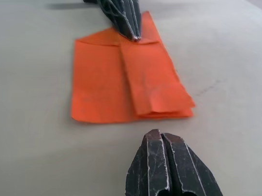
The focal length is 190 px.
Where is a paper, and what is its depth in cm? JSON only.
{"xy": [124, 87], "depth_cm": 12.7}
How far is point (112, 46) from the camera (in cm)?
15.3
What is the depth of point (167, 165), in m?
0.067
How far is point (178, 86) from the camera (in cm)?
13.4
